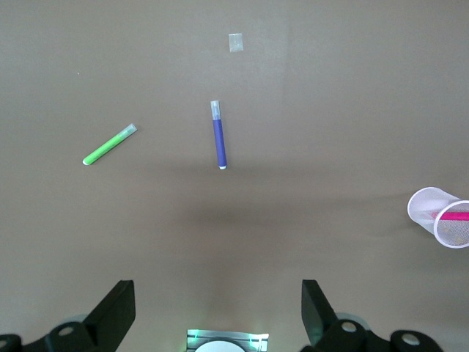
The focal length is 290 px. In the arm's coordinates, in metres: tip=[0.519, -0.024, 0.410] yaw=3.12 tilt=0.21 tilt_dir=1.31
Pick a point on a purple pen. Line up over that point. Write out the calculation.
Purple pen: at (215, 106)
Spot straight below the gripper: (241, 150)
Offset right in the picture ≈ -0.047 m
Offset up in the picture ≈ 0.084 m
Picture right, in the arm's axes = (cos(yaw), sin(yaw)) = (cos(3.12), sin(3.12)) = (-1.000, 0.022)
Picture up, in the arm's axes = (-sin(yaw), cos(yaw)) = (-0.022, -1.000)
Move = offset right × picture right + offset up × picture up = -0.047 × (-1.000, 0.022) + 0.084 × (-0.022, -1.000) = (0.045, -0.085) m
Target = tip + move = (0.519, -0.024) + (0.045, -0.085) = (0.564, -0.109) m
Length of the move = √(0.045² + (-0.085)²) = 0.096 m
Already lined up (within 0.02 m)? 0.096 ≥ 0.02, so no
